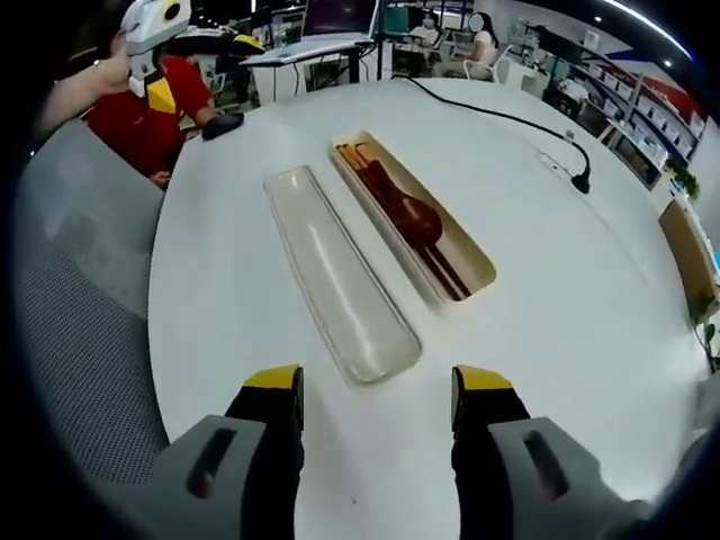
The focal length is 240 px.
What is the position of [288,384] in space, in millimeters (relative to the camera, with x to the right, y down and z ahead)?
(-35, 51, 87)

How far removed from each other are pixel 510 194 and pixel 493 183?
24 millimetres

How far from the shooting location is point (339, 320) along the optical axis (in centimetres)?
16.3

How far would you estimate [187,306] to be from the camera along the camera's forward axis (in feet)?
0.544

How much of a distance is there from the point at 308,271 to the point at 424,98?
0.461 metres

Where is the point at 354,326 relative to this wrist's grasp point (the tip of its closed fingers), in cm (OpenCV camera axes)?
(-2.3, -1.2, 3.3)

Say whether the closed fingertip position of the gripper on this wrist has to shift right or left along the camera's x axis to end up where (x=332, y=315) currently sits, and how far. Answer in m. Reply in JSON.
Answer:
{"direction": "left", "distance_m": 0.040}

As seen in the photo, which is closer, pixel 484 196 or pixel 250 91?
pixel 484 196

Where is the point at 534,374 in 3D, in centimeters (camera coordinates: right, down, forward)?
(12.3, 8.3, 13.4)

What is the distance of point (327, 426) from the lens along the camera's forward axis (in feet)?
0.404

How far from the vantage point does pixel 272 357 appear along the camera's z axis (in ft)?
0.484

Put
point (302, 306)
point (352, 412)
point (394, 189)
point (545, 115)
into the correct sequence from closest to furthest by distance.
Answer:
point (352, 412)
point (302, 306)
point (394, 189)
point (545, 115)

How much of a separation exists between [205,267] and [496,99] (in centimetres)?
74.5

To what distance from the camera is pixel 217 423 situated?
2.07 inches

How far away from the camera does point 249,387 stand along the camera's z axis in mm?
80

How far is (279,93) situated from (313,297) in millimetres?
2134

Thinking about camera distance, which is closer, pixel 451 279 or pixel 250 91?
pixel 451 279

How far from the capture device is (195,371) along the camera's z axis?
0.135 meters

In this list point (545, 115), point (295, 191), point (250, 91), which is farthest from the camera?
point (250, 91)

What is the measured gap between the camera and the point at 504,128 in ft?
1.150

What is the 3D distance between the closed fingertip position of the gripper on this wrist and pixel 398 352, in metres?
0.024

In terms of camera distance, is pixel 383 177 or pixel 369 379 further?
pixel 383 177

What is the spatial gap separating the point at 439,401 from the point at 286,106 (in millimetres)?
558

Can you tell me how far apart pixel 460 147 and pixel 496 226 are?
15.1cm

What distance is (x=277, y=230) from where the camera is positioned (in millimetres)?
210

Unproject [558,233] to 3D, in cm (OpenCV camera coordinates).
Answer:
(21.2, -3.5, 20.8)

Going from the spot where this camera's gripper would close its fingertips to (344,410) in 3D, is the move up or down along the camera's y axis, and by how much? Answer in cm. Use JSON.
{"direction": "down", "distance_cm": 3.7}
